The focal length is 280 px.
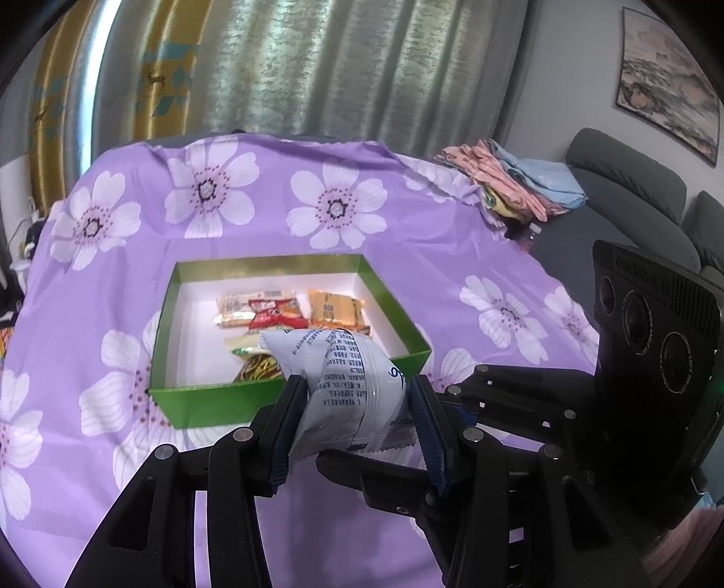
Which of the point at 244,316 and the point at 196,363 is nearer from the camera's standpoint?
the point at 196,363

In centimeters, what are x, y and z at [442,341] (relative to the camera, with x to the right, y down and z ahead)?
(12.2, 4.8, 39.8)

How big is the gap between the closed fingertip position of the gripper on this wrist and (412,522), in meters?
0.173

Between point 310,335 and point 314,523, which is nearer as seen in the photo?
point 310,335

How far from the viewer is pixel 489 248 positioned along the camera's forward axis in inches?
29.38

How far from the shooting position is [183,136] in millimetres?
481

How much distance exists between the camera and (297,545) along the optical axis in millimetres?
159

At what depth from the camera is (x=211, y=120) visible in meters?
0.685

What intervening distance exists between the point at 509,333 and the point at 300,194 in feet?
1.687

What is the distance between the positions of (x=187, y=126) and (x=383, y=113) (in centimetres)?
77.1

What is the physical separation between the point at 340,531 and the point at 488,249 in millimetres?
770

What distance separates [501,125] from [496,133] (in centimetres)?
6.2

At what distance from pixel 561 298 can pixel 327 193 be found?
67.9 cm

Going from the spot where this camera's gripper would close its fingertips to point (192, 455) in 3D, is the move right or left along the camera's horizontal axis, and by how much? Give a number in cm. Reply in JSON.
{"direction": "left", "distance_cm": 5.3}

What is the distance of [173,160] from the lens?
397 millimetres

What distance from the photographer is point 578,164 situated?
732 mm

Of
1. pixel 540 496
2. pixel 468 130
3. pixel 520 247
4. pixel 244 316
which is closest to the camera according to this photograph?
pixel 540 496

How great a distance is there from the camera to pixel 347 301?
1.220 feet

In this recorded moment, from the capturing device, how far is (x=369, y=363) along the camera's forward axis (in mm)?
111

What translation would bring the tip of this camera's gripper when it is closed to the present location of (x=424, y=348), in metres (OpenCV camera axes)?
(0.068, 0.006, 0.153)

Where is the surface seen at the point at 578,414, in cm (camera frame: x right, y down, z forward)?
(10.0, 4.8, 9.2)

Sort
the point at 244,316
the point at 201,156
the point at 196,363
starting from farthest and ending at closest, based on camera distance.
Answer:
the point at 201,156 → the point at 244,316 → the point at 196,363

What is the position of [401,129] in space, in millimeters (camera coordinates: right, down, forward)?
(179, -764, 1002)

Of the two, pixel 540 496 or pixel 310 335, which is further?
pixel 310 335

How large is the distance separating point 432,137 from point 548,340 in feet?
3.458

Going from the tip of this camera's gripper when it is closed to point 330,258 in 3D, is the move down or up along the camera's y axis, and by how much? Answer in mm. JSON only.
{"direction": "up", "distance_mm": 107}

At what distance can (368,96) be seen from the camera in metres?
0.851
